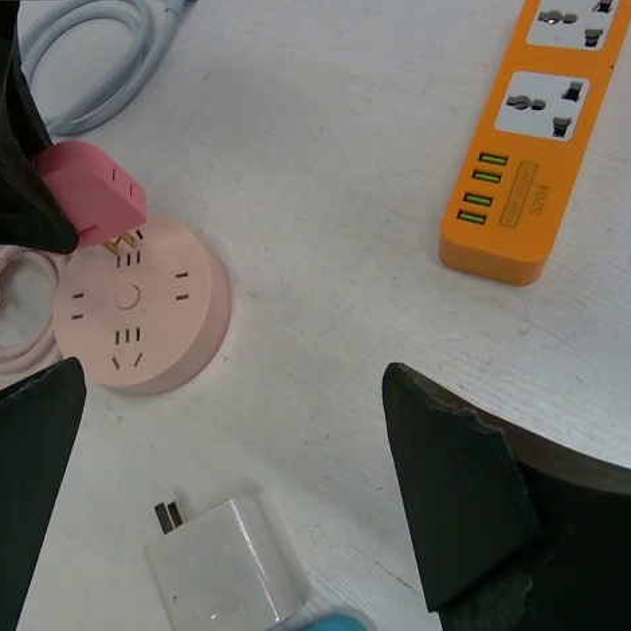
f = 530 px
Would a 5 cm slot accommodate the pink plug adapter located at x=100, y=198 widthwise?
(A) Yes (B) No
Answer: A
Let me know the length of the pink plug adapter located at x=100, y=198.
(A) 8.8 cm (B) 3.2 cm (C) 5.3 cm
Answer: C
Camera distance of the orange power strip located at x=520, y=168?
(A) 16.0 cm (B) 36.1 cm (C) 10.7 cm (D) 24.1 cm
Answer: D
